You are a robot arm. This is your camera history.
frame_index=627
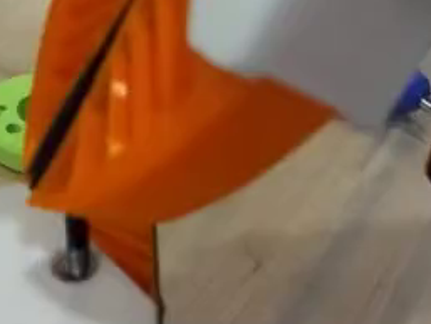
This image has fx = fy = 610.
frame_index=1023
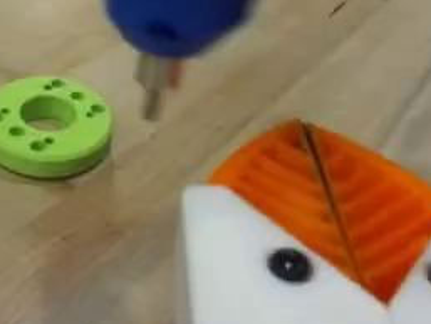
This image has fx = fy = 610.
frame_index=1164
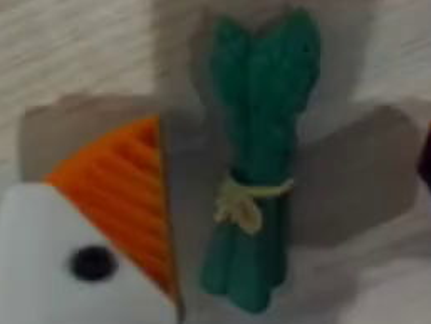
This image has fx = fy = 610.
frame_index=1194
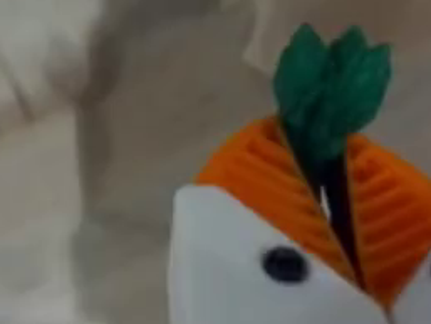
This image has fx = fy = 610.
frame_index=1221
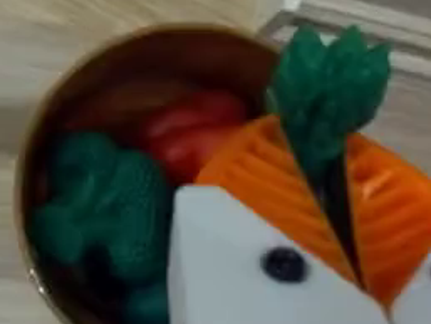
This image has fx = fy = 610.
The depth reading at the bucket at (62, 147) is 240 millimetres.
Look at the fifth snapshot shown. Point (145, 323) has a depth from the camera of 249 millimetres.
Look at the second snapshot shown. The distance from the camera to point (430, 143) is 514 millimetres.
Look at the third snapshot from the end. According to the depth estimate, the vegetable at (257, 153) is 189 millimetres from the camera.
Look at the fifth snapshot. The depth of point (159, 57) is 263 millimetres.
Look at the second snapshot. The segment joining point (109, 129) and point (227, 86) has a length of 139 millimetres.
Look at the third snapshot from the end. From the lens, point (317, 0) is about 194 millimetres away.
